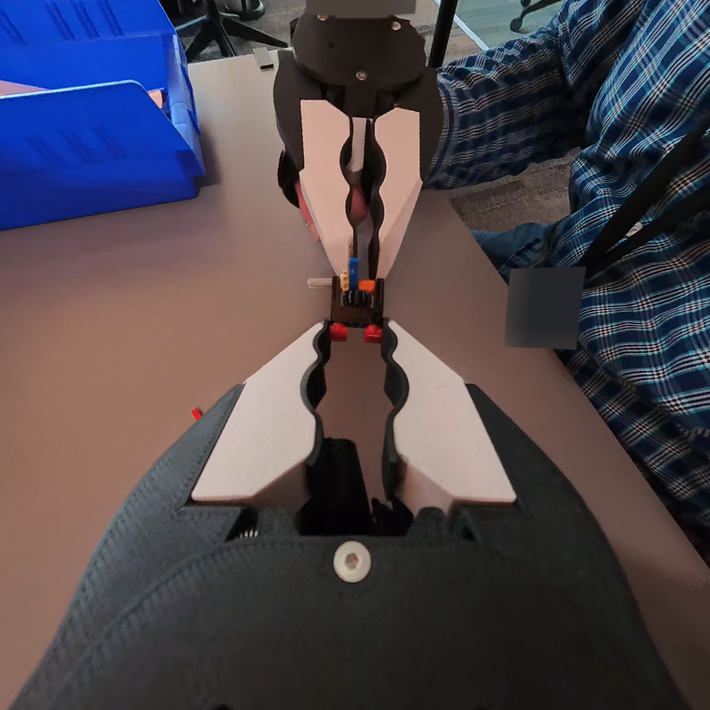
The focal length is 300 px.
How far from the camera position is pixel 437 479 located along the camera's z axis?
0.07 metres

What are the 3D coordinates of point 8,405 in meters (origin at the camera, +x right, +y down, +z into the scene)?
(-0.254, 0.037, 0.218)

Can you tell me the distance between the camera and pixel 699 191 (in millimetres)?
161

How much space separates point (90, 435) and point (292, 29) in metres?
0.29

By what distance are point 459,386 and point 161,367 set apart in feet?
0.76

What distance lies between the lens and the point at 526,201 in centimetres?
137.8

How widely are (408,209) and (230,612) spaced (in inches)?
6.44

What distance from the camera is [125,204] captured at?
0.29 m

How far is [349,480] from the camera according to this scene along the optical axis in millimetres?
205

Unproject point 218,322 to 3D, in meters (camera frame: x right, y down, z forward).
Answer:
(-0.115, -0.027, 0.251)

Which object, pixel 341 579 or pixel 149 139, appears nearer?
pixel 341 579

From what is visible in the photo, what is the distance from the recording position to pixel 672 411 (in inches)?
7.03

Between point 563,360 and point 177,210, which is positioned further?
point 177,210

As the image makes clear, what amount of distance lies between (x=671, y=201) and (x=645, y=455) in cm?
17.0

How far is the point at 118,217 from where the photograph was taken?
29.0cm

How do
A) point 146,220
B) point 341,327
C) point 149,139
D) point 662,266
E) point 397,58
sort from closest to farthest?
point 341,327, point 397,58, point 662,266, point 149,139, point 146,220

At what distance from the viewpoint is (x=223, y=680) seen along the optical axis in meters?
0.04
